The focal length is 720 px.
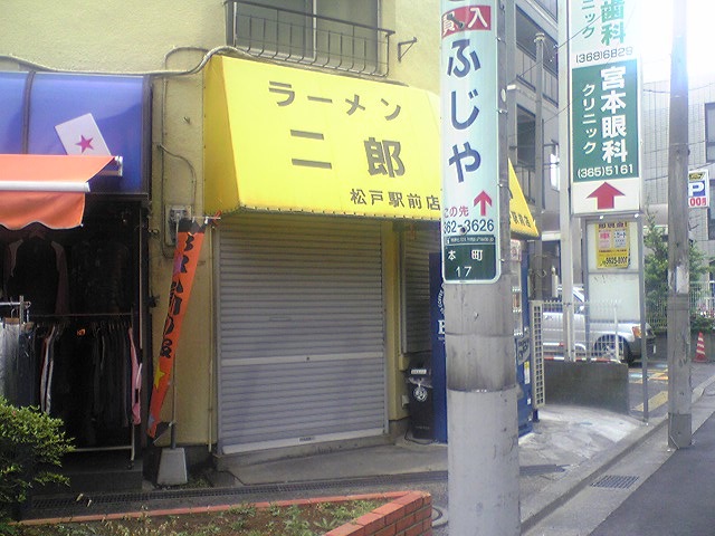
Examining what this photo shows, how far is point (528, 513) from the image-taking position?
6.51 m

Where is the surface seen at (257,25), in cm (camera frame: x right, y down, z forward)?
(-122, -296, 873)

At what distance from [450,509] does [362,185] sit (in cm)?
468

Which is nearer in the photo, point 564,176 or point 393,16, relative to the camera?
point 393,16

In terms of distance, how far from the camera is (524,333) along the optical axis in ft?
32.3

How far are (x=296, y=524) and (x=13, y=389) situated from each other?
2.32 meters

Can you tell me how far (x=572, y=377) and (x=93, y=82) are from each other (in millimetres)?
8537

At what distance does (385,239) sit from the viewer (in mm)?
9453

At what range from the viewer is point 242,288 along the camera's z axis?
8312 mm

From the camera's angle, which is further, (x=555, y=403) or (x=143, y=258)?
(x=555, y=403)

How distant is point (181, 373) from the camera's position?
793cm

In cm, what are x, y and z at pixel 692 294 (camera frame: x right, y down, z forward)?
(998, 78, 2138)

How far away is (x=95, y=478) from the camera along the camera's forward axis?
7.13 m

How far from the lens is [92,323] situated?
7.85 metres

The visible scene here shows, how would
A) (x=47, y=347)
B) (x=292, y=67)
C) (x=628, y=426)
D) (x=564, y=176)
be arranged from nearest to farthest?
(x=47, y=347) → (x=292, y=67) → (x=628, y=426) → (x=564, y=176)

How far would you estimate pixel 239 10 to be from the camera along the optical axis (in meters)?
8.58

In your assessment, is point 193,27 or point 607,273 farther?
point 607,273

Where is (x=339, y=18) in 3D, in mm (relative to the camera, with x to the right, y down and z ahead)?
(-243, -3292, 9445)

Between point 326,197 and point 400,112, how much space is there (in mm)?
1986

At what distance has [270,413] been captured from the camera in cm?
841

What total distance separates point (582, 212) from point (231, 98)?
6.23 meters

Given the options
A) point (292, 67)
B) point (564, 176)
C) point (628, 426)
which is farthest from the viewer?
point (564, 176)

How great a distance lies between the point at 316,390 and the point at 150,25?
15.3 ft
